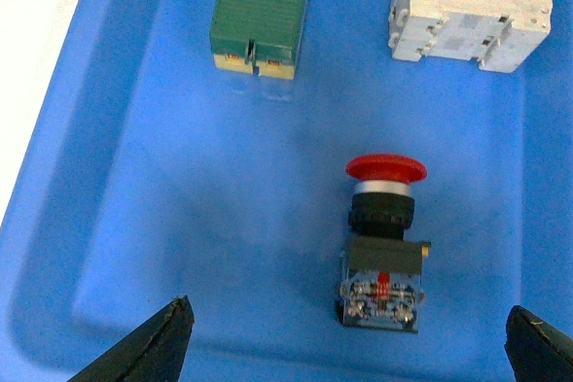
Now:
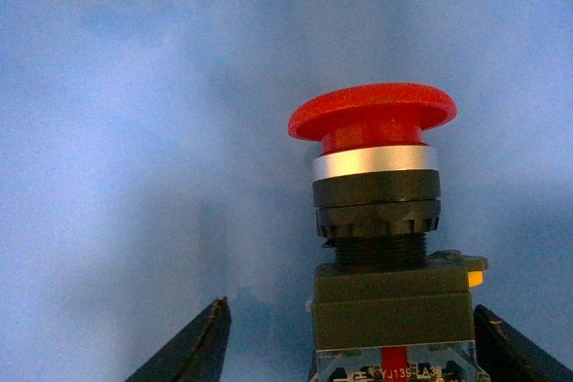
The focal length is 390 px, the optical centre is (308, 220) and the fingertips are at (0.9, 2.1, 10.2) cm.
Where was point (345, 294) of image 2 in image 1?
[366, 245]
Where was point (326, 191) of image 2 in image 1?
[361, 198]
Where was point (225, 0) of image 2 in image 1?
[313, 94]
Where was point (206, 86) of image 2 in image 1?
[297, 136]
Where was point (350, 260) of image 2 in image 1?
[367, 233]
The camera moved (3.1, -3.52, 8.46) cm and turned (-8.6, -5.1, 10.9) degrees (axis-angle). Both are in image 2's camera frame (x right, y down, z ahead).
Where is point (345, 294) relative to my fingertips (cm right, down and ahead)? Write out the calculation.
Match in image 1: (366, 245)
Lens distortion: small
Without the rotation = (366, 245) rotated by (8.6, 5.1, -10.9) degrees = (400, 172)
Shift in y = 172 - 294 = -122 px
Pixels from centre = 172 - 220 = -48 px
Depth = (focal length * move down - pixels from centre * move ahead) / shift = (390 * (-3.52) - (-48) * 8.46) / (-122) = (-1372.8 - (-406.08)) / (-122) = -966.72 / (-122) = 7.9 cm
Right of the camera = (x - centre x) * depth / focal length = (345 - 308) * 7.9 / 390 = 0.7 cm
Down from the camera = (y - centre y) * depth / focal length = (294 - 220) * 7.9 / 390 = 1.5 cm
From the fingertips = (right, down, depth) - fingertips = (0.7, 1.5, 7.9) - (0.9, 2.1, 10.2) = (-0.2, -0.6, -2.3) cm
Between the fingers? maybe
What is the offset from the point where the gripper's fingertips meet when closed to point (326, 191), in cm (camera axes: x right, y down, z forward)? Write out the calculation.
Match in image 1: (361, 198)
Lens distortion: small
Without the rotation = (361, 198) rotated by (8.6, 5.1, -10.9) degrees = (387, 124)
Shift in y = 124 - 191 = -67 px
Pixels from centre = 124 - 220 = -96 px
Depth = (focal length * move down - pixels from centre * move ahead) / shift = (390 * (-3.52) - (-96) * 8.46) / (-67) = (-1372.8 - (-812.16)) / (-67) = -560.64 / (-67) = 8.4 cm
Right of the camera = (x - centre x) * depth / focal length = (326 - 308) * 8.4 / 390 = 0.4 cm
Down from the camera = (y - centre y) * depth / focal length = (191 - 220) * 8.4 / 390 = -0.6 cm
From the fingertips = (right, down, depth) - fingertips = (0.4, -0.6, 8.4) - (0.9, 2.1, 10.2) = (-0.5, -2.7, -1.8) cm
Between the fingers? no
